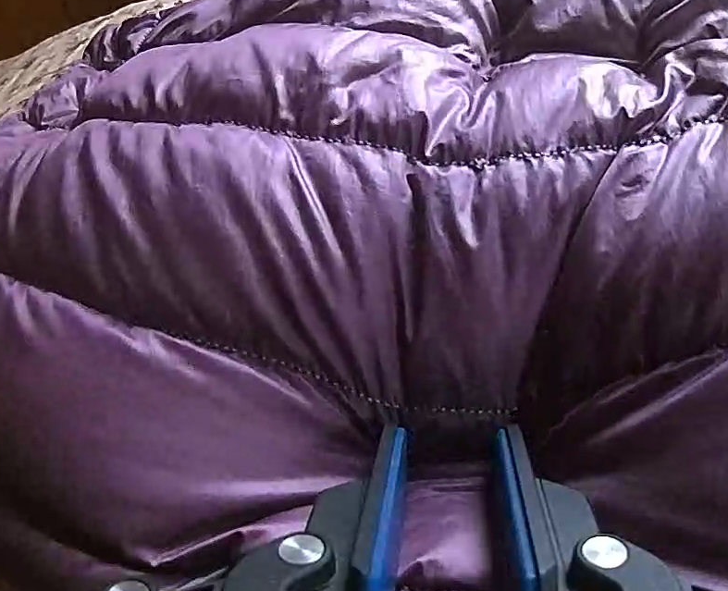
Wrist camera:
If I'm looking through this camera, how far away is the purple quilted puffer jacket at (494, 264)? Answer in a sentence.
Answer:
Relative to the camera, the purple quilted puffer jacket at (494, 264) sits at a depth of 0.116 meters.
Which is nearer to the camera, would you say: point (624, 355) or point (288, 39)? Answer in a sentence.
Answer:
In the depth comparison of point (624, 355) and point (288, 39), the closer one is point (624, 355).
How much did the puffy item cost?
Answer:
I can't tell its price from the photo.
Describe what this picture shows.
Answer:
A gripper with two dark fingers lined in blue reaches toward a puffy, shiny purple quilted item with stitched seams, with a bit of a tan textured surface visible in the top left corner.
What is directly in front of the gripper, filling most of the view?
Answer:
Shiny purple quilted fabric
what's the real distance point (606, 122) to the purple quilted puffer jacket at (494, 264)
Answer in a sentence.
Answer:
Point (606, 122) and the purple quilted puffer jacket at (494, 264) sit about 0.046 meters from each other.
